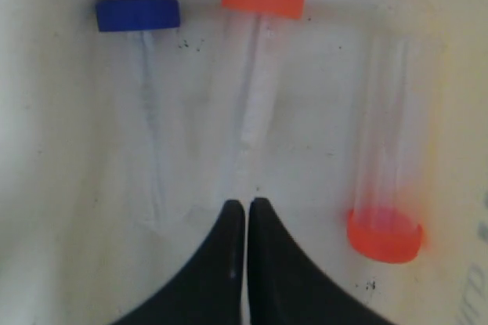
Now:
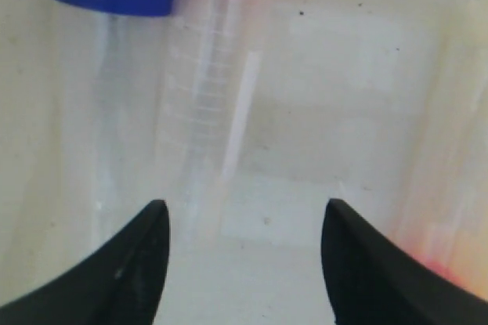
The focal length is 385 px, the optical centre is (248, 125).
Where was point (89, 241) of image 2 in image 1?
[123, 215]
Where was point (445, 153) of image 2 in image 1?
[383, 120]
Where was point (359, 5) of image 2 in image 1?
[307, 18]
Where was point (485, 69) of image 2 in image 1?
[402, 55]
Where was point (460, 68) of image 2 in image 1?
[385, 56]
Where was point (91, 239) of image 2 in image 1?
[124, 213]
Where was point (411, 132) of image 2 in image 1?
[357, 107]
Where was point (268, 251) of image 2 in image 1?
hidden
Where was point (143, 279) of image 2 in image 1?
on the gripper
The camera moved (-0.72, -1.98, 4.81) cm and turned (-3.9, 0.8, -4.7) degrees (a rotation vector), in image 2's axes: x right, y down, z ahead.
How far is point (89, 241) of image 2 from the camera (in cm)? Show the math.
In image 1: (123, 215)
Lens distortion: small
Corrected for the turn = (123, 215) rotated by (3.9, -0.8, 4.7) degrees = (113, 178)
Disparity in y = 178 − 241 = -63 px
Pixels from centre = 178 − 125 = 53 px
Depth = (focal length × move down − pixels from centre × move ahead) ÷ disparity = (385 × (-1.98) − 53 × 4.81) ÷ (-63) = (-762.3 − 254.93) ÷ (-63) = -1017.23 ÷ (-63) = 16.1 cm
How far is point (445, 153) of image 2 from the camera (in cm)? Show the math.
In image 1: (383, 120)
Lens distortion: small
Corrected for the turn = (383, 120) rotated by (3.9, -0.8, 4.7) degrees = (378, 105)
Disparity in x = 378 − 445 = -67 px
Pixels from centre = 378 − 248 = 130 px
Depth = (focal length × move right − pixels from centre × move ahead) ÷ disparity = (385 × (-0.72) − 130 × 4.81) ÷ (-67) = (-277.2 − 625.3) ÷ (-67) = -902.5 ÷ (-67) = 13.5 cm
